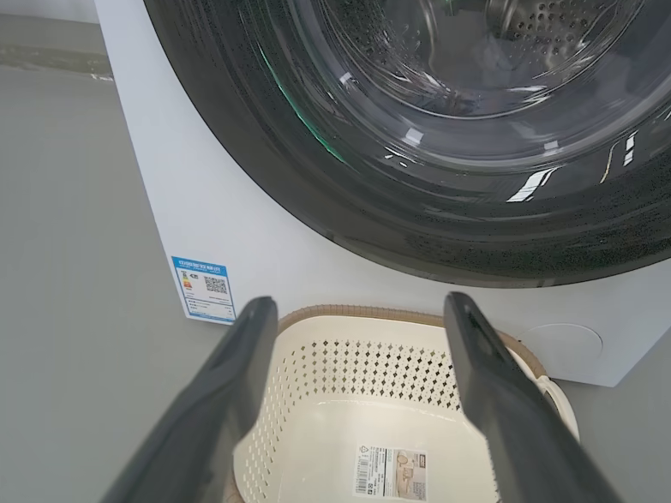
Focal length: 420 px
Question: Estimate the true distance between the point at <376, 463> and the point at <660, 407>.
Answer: 36.8 centimeters.

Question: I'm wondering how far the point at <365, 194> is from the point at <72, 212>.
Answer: 56.4 centimeters.

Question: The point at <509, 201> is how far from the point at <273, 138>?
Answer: 19.2 centimeters.

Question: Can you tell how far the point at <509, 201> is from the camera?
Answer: 32.4 centimeters.

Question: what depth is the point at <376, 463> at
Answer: 43.8 centimeters.

